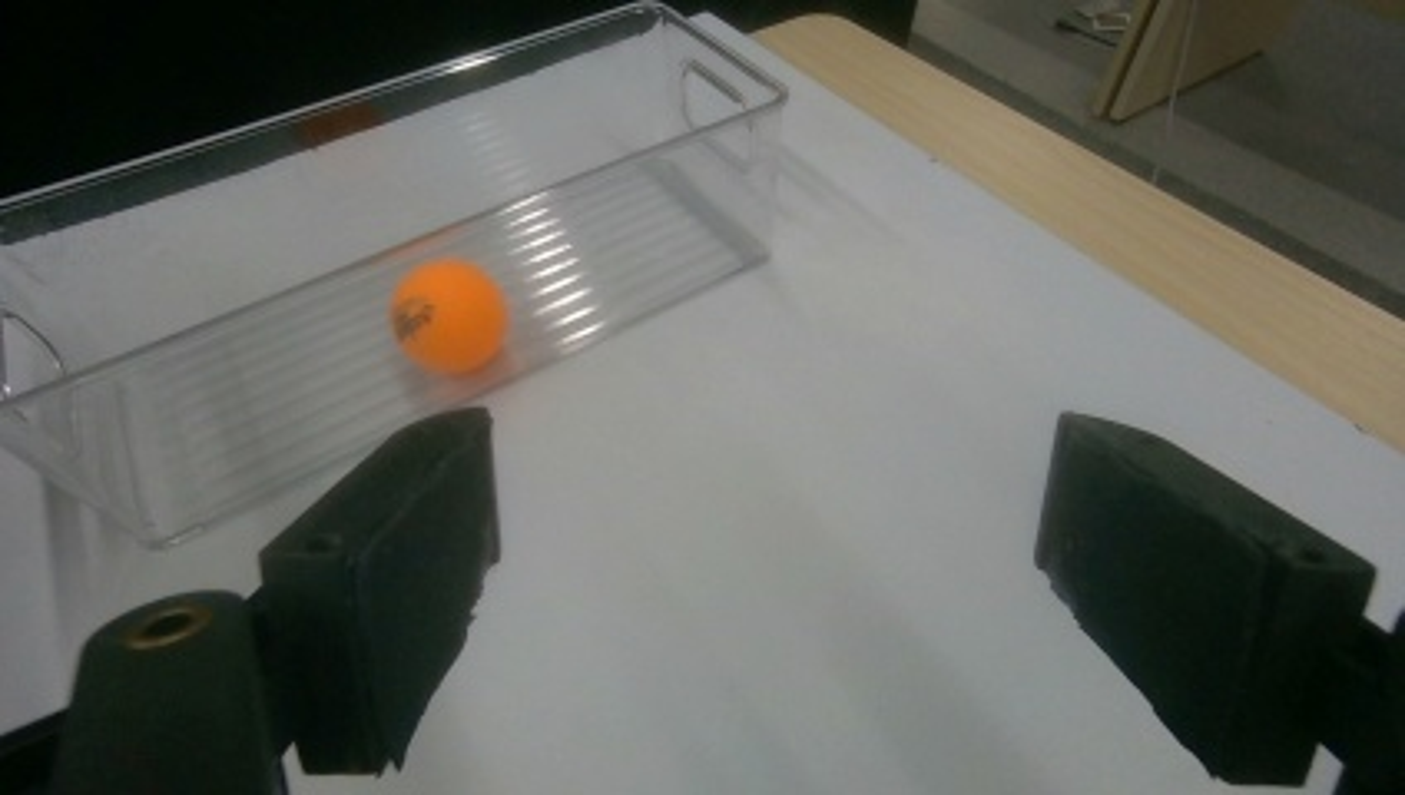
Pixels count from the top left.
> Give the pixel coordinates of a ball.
x=449, y=313
